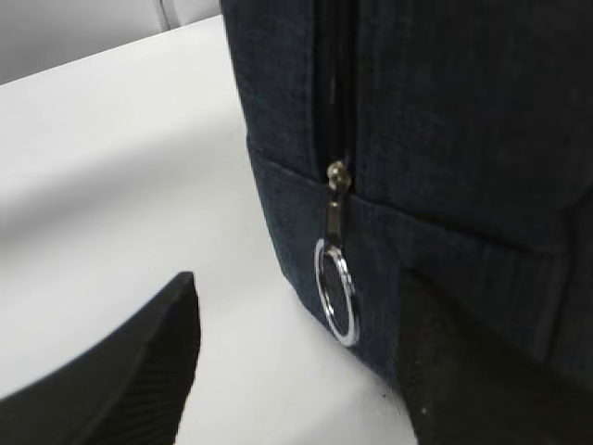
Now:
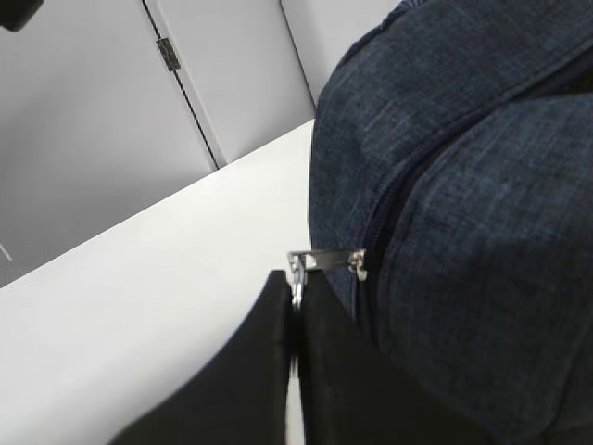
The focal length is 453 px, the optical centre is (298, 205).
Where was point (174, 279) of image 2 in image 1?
[98, 126]
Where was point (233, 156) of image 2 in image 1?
[187, 18]
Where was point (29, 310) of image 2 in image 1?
out of view
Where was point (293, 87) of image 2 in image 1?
out of view
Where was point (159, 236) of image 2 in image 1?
[89, 86]
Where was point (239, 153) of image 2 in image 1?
[196, 18]
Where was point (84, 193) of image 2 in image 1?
[6, 31]
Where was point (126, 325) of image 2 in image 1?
[33, 165]
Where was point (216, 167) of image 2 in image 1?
[167, 27]
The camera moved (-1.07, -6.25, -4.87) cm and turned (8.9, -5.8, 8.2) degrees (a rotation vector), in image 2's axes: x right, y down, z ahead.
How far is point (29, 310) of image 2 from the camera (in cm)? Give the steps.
In image 1: out of view, so can't triangulate
Estimated depth ≈ 56.6 cm
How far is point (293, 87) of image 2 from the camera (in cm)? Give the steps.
In image 1: out of view, so can't triangulate
Estimated depth ≈ 89.0 cm
